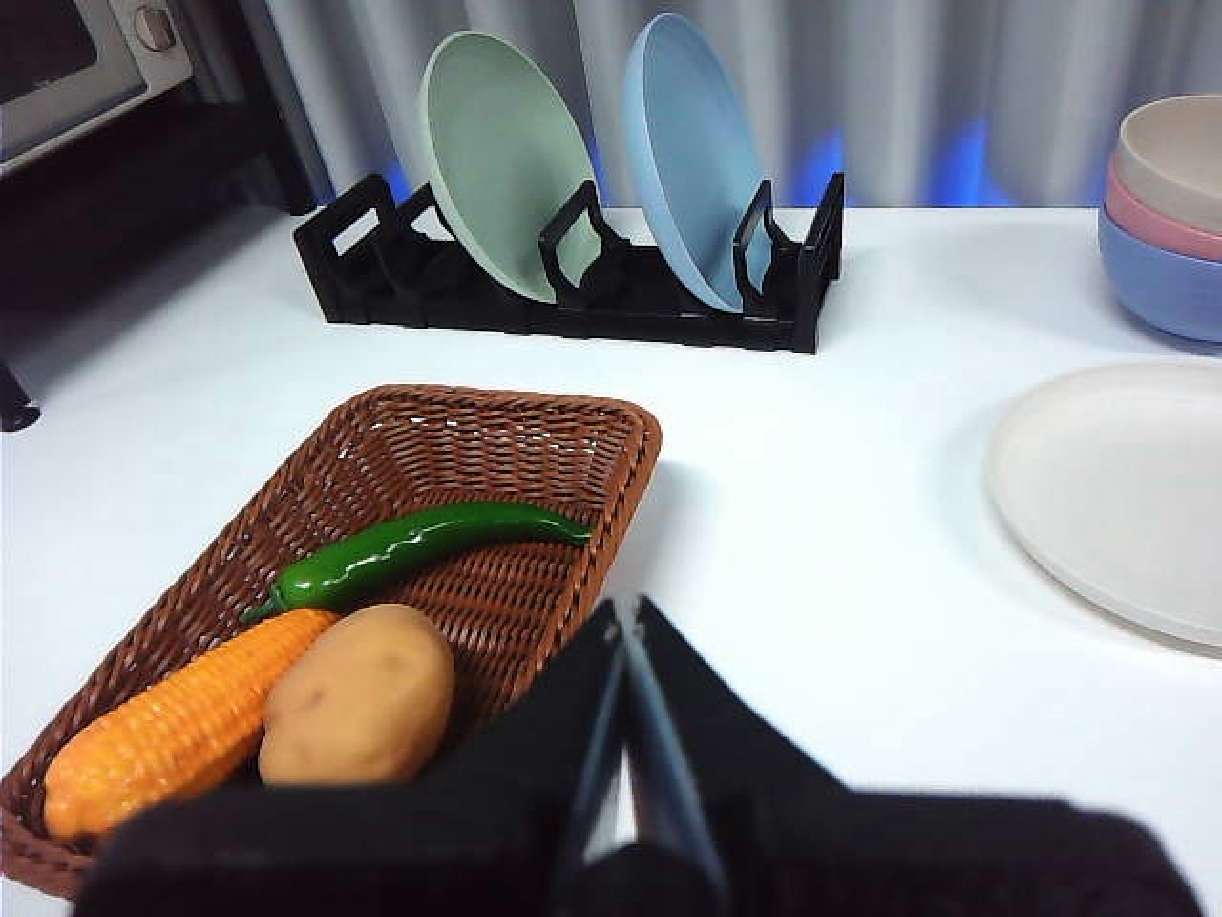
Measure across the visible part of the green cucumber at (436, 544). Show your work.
Real span ≈ 14.5 cm
Edges: (269, 589), (557, 513)
Apparent span = √((557 - 269)² + (589 - 513)²) = 298 px
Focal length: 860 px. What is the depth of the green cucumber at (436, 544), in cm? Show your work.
Distance = focal length × real span / apparent span = 860 × 14.5 / 298 = 41.8 cm
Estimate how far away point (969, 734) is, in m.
0.363
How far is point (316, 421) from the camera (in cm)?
61.5
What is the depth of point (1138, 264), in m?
0.516
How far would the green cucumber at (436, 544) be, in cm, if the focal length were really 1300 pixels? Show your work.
Distance = focal length × real span / apparent span = 1300 × 14.5 / 298 = 63.3 cm
